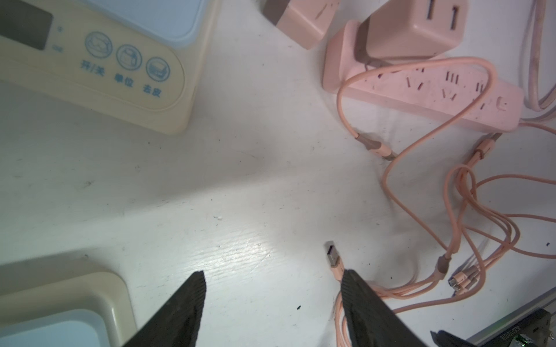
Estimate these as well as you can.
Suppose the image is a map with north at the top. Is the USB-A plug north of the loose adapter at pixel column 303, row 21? No.
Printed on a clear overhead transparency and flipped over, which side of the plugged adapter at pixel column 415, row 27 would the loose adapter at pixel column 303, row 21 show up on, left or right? Right.
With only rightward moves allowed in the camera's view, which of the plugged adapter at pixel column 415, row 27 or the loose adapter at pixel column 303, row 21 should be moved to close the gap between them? The loose adapter.
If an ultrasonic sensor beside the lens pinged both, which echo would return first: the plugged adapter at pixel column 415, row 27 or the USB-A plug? The plugged adapter.
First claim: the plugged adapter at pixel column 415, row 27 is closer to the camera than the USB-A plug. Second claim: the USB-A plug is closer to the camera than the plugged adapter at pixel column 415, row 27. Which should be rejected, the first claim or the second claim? The second claim.
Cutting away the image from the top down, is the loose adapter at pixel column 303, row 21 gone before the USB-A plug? Yes.
